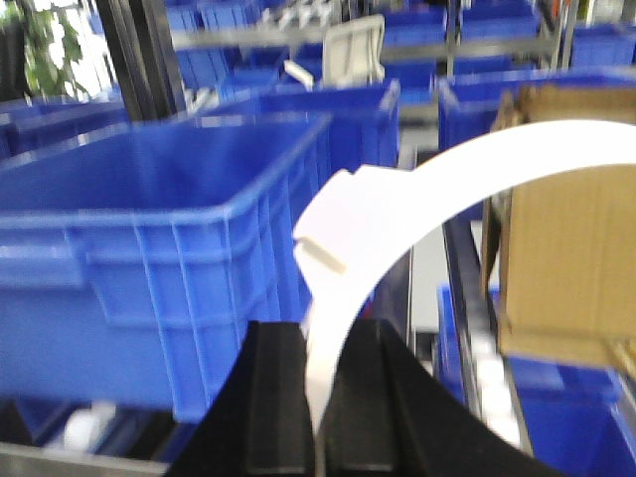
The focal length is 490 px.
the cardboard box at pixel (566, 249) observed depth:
38.2 cm.
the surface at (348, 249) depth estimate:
10.6 cm.
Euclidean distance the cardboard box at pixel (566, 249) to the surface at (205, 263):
27.1 cm.
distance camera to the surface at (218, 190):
74.9 cm.
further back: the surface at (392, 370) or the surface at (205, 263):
The surface at (205, 263).
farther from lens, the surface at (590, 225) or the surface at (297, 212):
The surface at (297, 212).
